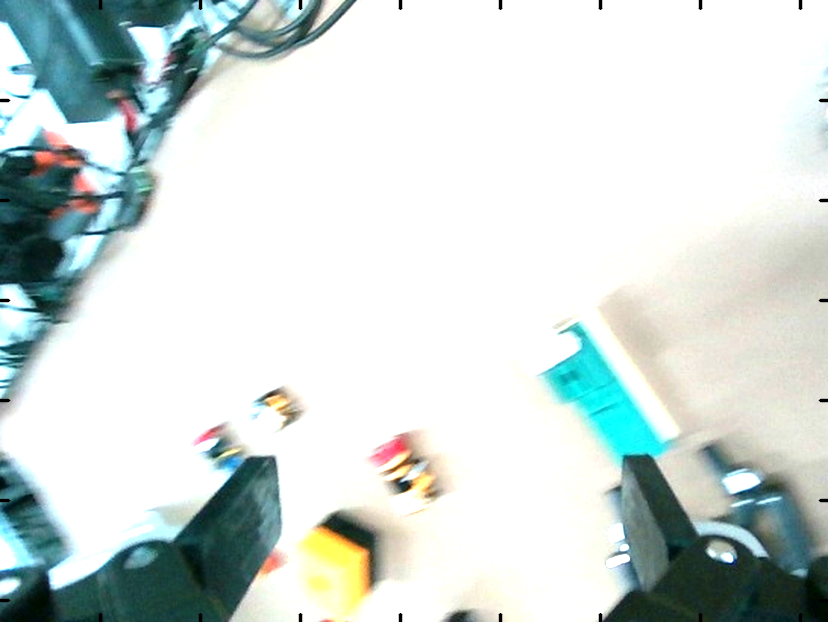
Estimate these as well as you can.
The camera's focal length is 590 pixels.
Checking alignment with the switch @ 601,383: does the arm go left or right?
Right.
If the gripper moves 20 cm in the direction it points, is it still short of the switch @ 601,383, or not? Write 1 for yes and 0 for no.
1
